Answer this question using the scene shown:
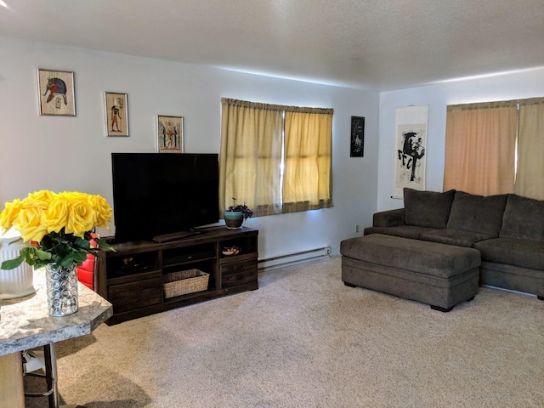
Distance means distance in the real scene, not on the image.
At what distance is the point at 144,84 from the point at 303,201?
2.41 m

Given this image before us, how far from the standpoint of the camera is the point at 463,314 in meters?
3.83

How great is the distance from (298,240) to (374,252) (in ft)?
4.79

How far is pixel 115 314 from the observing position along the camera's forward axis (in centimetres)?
360

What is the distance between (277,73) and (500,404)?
3.81 m

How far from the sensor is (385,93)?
6.45 metres

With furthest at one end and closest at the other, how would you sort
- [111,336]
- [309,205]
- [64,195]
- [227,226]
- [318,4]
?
[309,205] > [227,226] > [111,336] > [318,4] > [64,195]

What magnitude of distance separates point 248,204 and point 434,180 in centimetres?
268

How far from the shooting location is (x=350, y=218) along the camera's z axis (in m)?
6.28

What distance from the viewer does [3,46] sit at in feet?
11.3

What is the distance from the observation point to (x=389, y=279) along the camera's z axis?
4215 mm

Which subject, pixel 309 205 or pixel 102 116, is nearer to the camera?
pixel 102 116

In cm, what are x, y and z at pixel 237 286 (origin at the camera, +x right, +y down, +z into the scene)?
(-35, 83, 440)

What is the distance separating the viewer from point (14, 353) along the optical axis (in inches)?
57.7

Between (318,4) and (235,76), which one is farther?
(235,76)

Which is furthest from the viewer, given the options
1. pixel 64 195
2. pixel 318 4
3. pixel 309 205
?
pixel 309 205

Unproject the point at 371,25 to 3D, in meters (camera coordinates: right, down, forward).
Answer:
(0.71, -1.28, 3.13)

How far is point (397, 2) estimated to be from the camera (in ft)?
8.74

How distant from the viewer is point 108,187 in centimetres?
402

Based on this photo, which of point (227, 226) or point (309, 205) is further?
point (309, 205)

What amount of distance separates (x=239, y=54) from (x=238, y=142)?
1.07 m

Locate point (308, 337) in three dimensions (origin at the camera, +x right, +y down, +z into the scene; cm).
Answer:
(28, 102, 333)

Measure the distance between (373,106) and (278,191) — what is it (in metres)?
2.21
